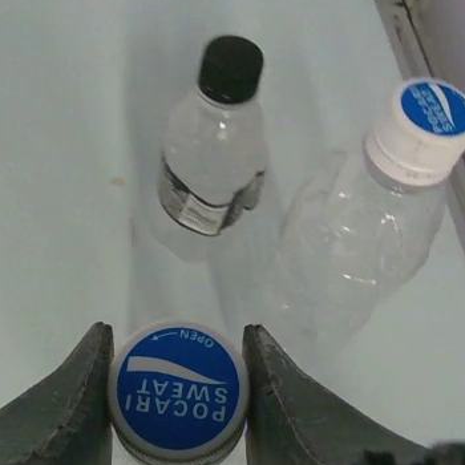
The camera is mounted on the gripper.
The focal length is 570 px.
Would you be wrong to say the white cap at (424, 132) is in neither the centre nor the left of the picture?
[A] yes
[B] no
=> [B]
If the camera may only move in a straight line, which of the white cap at (424, 132) or the blue-topped cap at (177, 373) is the shorter trip to bump?
[A] the white cap
[B] the blue-topped cap
=> [B]
If the photo is flipped horizontally, on which side of the blue-topped cap at (177, 373) would the white cap at (424, 132) appear: left or right?
[A] right
[B] left
=> [B]
